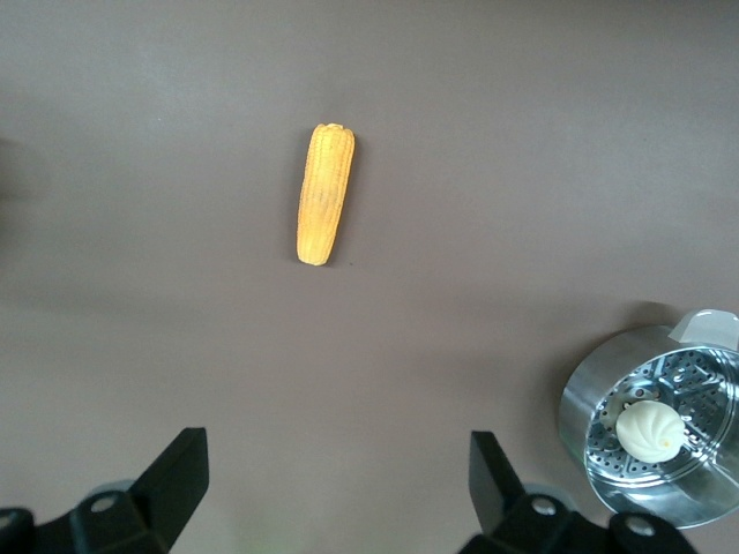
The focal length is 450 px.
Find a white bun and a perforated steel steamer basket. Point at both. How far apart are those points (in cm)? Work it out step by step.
White bun: pixel (651, 431), depth ≈ 54.2 cm
Perforated steel steamer basket: pixel (601, 397), depth ≈ 50.6 cm
Offset across the image ≈ 9.6 cm
Depth offset = 54.2 - 50.6 = 3.6 cm
Distance = √(offset across the image² + depth offset²) = √(9.6² + 3.6²) = 10.3 cm
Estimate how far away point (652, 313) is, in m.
0.562
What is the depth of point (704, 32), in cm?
48.6
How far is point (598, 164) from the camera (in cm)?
51.8
